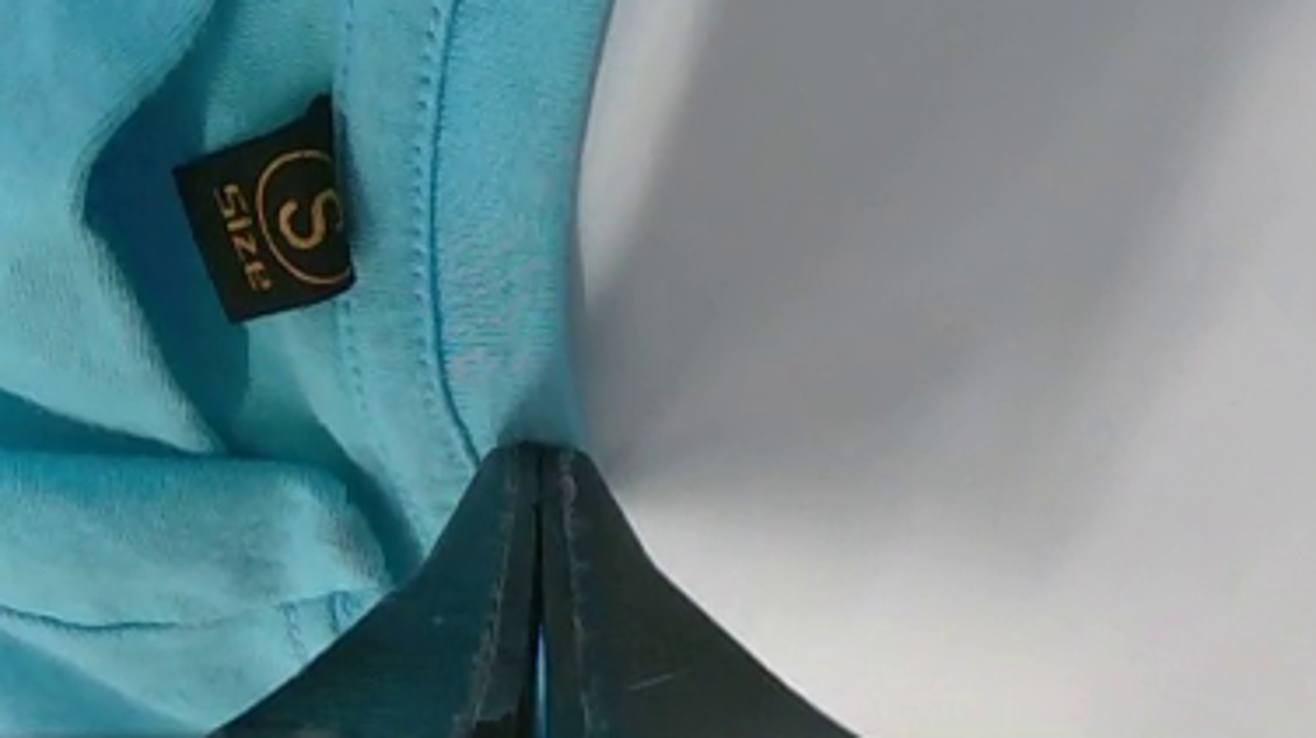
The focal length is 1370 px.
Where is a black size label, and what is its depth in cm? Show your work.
Pixel: (267, 218)
Opposite edges: (253, 141), (302, 305)
Span in the image = sqrt((302 - 253)**2 + (305 - 141)**2) = 171 px
Real span ~ 1.7 cm
Distance from the camera = focal length * real span / span in the image = 1370 * 1.7 / 171 = 13.6 cm
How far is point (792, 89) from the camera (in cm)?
12.2
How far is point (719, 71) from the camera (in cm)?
12.3
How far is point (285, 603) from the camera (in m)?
0.151
